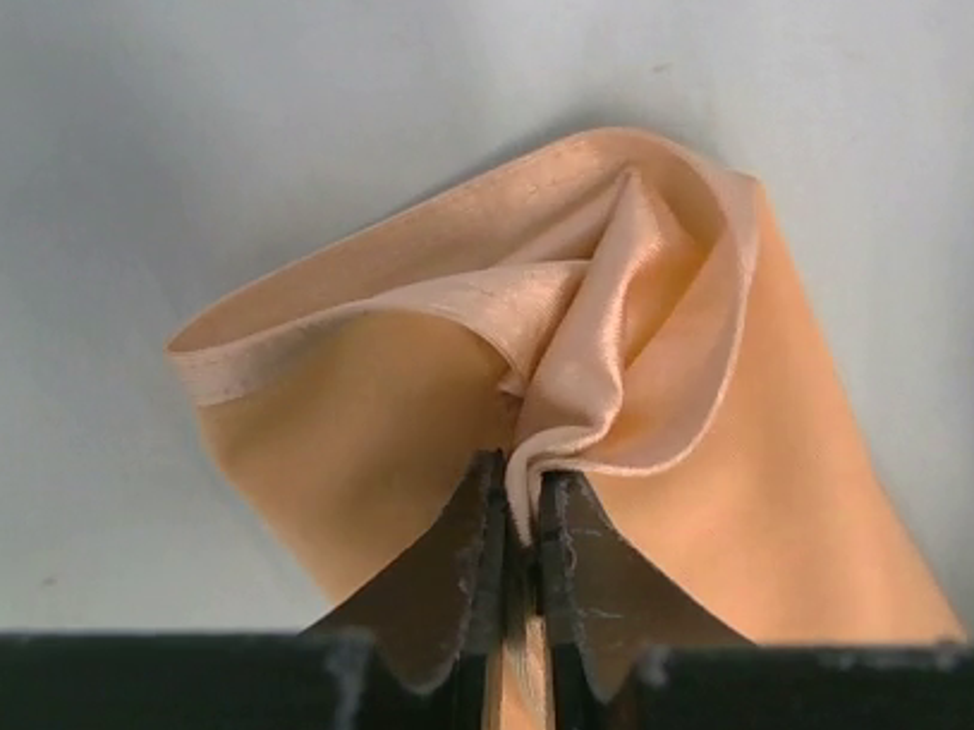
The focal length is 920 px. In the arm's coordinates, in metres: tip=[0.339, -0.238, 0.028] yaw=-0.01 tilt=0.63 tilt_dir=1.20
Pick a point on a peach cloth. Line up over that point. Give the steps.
Peach cloth: at (592, 307)
Spot straight below the gripper: (498, 446)
Gap right in the image: about 0.012 m
Gap up in the image: about 0.029 m
Image right, in the arm's axes = (cos(yaw), sin(yaw)) = (cos(-0.01), sin(-0.01)) = (1.000, -0.010)
Image up, in the arm's axes = (-sin(yaw), cos(yaw)) = (0.010, 1.000)
Move = gap right * image right + gap up * image up = 0.012 * (1.000, -0.010) + 0.029 * (0.010, 1.000) = (0.012, 0.029) m
New position = tip + move = (0.339, -0.238) + (0.012, 0.029) = (0.351, -0.209) m
Distance to move = sqrt(0.012^2 + 0.029^2) = 0.031 m
Lined up to begin with (within 0.02 m)? 0.031 >= 0.02, so no
